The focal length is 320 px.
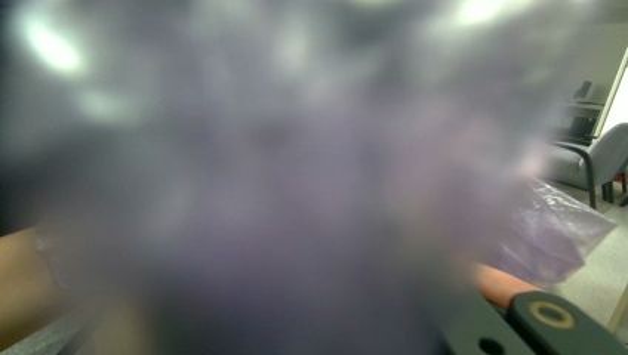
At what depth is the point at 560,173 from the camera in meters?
2.62

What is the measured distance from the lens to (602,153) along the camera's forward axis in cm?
250.3
